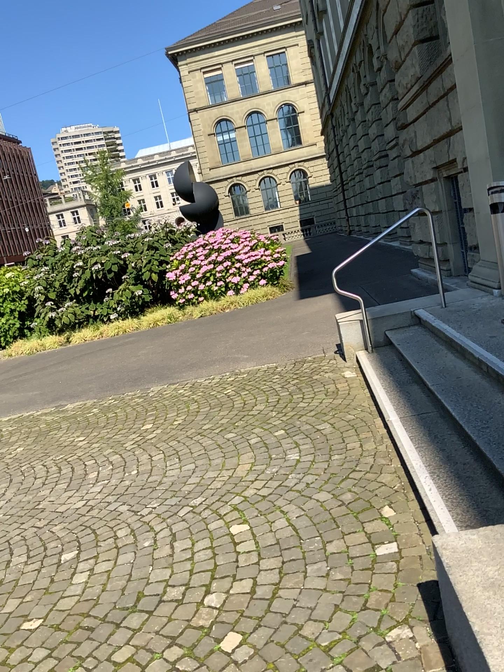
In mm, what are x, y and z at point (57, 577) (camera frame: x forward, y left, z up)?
(2848, 982, -1266)

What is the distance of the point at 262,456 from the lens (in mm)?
3865

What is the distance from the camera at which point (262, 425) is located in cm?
448

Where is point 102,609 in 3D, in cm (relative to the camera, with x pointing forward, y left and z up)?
(252, 67, -126)

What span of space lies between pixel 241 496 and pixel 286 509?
367mm

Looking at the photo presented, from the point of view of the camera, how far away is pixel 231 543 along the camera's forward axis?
2.85 meters

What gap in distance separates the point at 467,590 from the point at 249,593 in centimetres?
114

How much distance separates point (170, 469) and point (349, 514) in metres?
1.49

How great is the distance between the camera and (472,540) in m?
1.76

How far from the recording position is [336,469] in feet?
11.2

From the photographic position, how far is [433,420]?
357 centimetres

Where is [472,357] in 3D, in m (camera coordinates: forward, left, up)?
(4.00, -1.58, -0.20)

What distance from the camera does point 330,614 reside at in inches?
85.4

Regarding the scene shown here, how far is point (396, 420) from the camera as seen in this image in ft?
12.5

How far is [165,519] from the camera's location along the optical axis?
3223 millimetres

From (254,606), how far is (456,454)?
1397 millimetres
